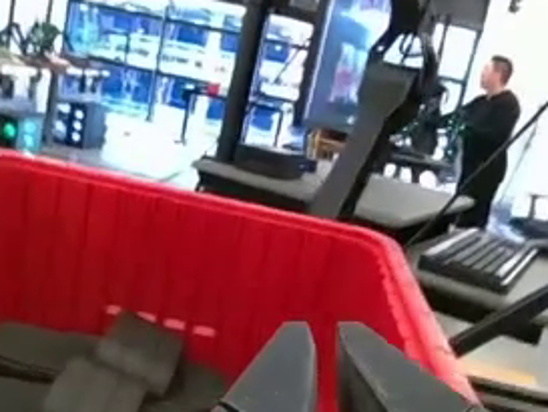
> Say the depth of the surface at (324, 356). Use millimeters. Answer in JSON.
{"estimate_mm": 103}
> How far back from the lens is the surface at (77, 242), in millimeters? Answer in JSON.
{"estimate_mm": 656}
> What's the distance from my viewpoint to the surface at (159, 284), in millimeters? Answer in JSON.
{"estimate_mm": 658}
